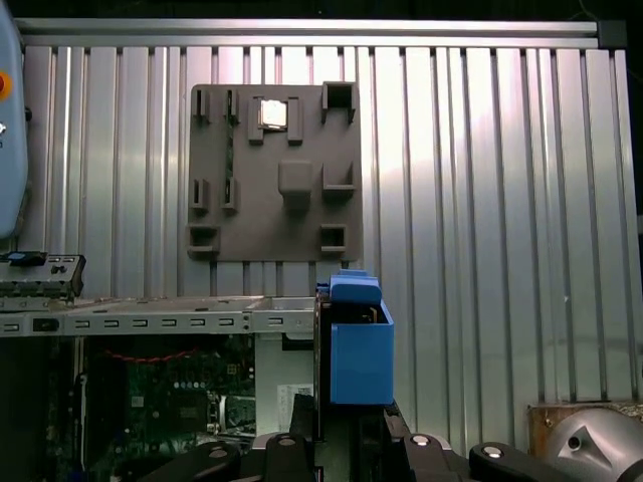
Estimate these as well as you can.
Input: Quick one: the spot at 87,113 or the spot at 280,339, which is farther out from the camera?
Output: spot at 87,113
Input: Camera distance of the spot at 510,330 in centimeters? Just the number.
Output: 48.4
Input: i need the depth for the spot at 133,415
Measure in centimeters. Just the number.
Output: 44.6
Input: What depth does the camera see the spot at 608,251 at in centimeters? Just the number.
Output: 49.7
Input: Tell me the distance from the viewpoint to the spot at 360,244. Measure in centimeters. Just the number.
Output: 48.2
